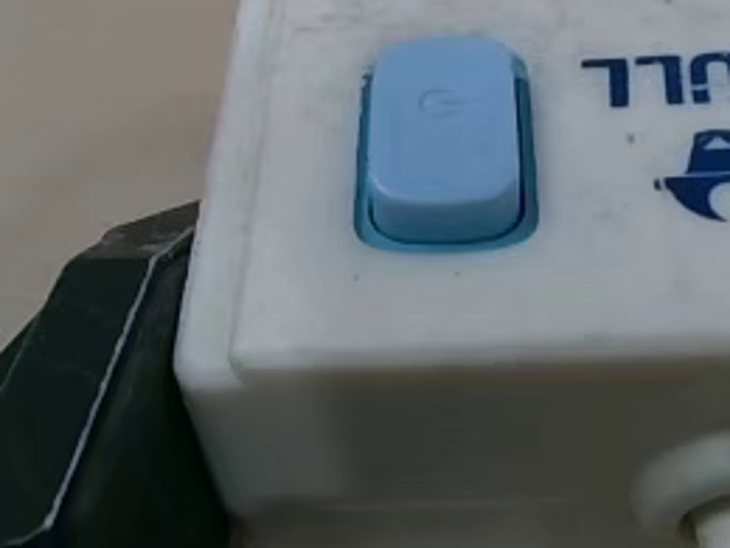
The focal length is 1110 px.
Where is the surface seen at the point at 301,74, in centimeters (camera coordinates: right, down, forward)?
(-0.5, -1.5, 8.6)

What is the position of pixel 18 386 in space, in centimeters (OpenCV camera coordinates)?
(-2.0, 0.6, 6.9)

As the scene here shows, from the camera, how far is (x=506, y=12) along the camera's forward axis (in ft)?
0.286

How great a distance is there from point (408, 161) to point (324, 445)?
0.019 m

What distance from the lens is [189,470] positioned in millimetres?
76

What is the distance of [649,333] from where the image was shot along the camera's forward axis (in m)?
0.068

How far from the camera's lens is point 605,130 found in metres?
0.078

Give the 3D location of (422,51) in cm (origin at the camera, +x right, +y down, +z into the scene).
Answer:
(0.4, -1.6, 8.0)

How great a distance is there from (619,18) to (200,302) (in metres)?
0.040

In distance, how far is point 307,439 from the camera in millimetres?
75

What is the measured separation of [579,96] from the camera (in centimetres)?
8.1

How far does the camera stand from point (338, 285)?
0.072m

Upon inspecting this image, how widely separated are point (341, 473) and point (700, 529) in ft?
0.082

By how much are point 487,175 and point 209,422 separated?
0.94 inches

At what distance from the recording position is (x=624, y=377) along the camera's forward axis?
0.069 metres

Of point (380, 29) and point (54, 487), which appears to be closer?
point (54, 487)

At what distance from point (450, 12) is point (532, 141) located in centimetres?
1.6

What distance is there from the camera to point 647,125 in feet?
0.257
